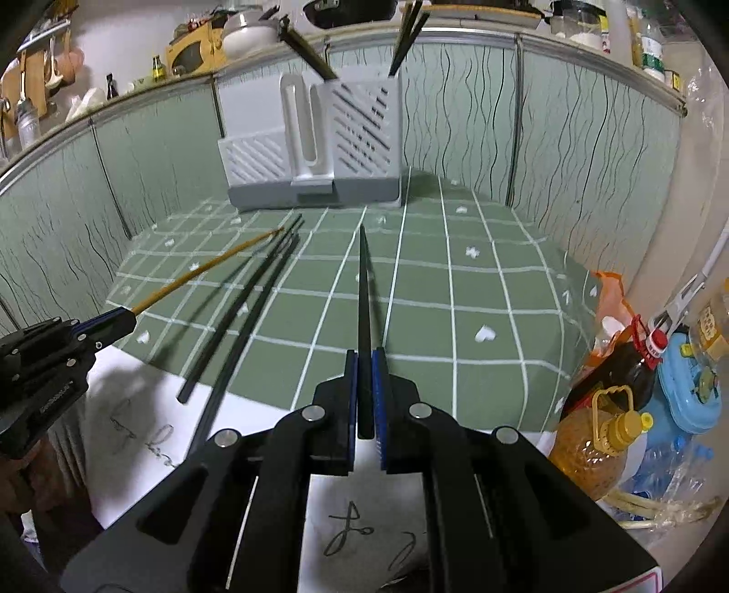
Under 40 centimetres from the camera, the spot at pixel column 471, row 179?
nope
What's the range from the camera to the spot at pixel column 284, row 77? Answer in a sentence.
It's roughly 25.0 centimetres from the lens.
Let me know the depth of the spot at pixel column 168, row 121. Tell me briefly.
Approximately 57.5 centimetres.
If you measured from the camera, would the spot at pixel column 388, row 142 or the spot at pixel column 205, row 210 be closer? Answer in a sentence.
The nearer one is the spot at pixel column 388, row 142.
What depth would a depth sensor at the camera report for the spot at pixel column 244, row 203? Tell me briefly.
Depth: 35.3 centimetres.
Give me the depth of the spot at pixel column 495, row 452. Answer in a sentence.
Its depth is about 6.1 centimetres.
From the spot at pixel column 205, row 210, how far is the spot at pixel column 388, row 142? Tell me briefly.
About 30.8 centimetres apart.
